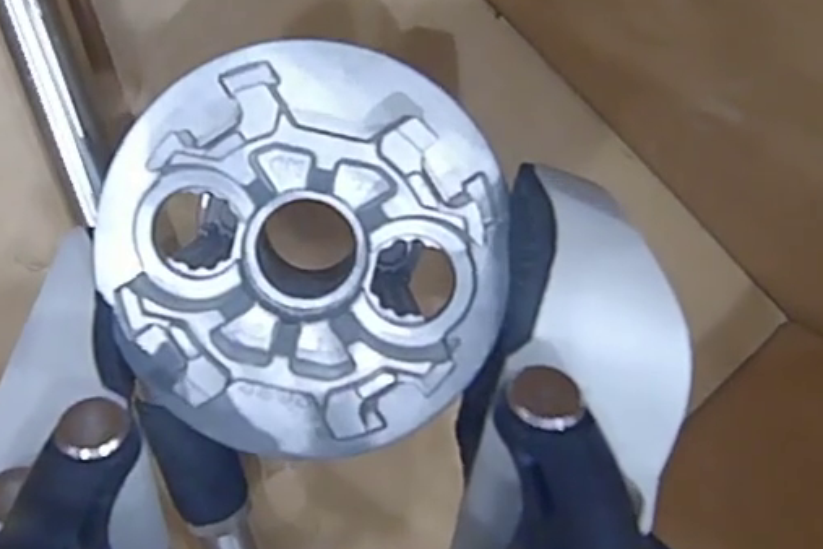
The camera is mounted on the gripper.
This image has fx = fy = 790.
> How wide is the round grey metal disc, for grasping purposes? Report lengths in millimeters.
56 millimeters
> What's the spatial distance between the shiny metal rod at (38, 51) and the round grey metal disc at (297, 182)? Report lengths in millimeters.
71 millimeters
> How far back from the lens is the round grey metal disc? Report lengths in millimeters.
105 millimeters
